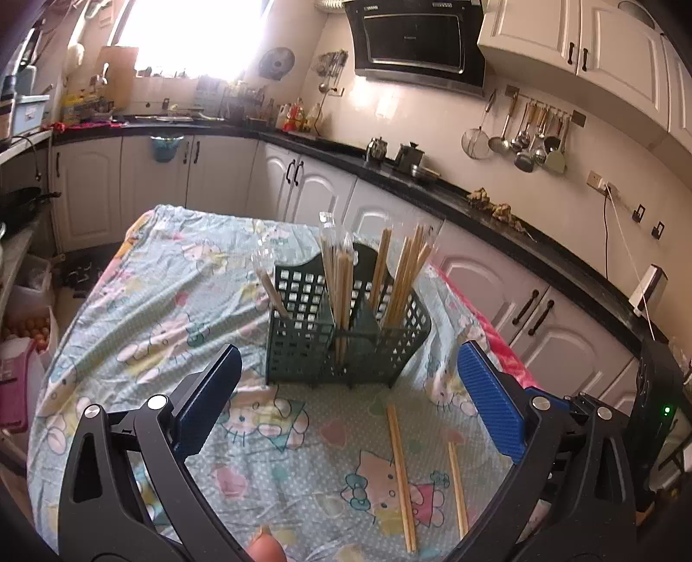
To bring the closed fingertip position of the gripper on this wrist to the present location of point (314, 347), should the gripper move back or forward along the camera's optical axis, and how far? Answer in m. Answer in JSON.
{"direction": "forward", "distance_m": 0.138}

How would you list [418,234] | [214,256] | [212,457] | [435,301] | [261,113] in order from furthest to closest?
[261,113] > [435,301] > [214,256] > [418,234] > [212,457]

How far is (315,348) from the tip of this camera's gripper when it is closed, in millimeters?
150

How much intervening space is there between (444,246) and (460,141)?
0.753 m

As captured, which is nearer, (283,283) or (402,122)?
(283,283)

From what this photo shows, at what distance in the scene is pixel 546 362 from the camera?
0.610 meters

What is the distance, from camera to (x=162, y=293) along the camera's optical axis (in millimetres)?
330

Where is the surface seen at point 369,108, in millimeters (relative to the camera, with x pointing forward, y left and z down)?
(1486, -155, -1084)

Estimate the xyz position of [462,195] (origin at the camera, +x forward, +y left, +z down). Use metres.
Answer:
(1.221, -0.593, -0.406)

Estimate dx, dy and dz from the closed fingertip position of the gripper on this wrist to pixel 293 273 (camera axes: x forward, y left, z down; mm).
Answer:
(167, 59, -38)

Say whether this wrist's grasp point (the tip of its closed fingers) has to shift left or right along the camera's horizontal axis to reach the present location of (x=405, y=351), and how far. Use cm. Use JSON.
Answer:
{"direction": "right", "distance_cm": 7.2}

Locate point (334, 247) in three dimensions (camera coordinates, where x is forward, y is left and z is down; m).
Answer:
(0.210, 0.008, -0.022)

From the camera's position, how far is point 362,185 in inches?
38.42

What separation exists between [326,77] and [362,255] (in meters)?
2.020

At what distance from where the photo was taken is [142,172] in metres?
0.995

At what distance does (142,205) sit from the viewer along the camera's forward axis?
1.095 m

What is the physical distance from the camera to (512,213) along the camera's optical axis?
3.515 ft

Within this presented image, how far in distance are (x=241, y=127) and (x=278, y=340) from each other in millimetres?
1624

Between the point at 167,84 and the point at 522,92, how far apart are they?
2.126m

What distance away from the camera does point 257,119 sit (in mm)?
1527

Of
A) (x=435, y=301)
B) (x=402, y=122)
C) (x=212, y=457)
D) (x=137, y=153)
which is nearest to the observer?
(x=212, y=457)

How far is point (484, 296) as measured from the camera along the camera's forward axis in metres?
0.735

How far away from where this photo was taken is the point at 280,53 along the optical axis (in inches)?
58.98

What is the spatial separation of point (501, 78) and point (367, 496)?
1608mm

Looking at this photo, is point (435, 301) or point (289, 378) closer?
point (289, 378)

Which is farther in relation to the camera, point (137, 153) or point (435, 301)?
point (137, 153)

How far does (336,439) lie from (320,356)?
0.097 m
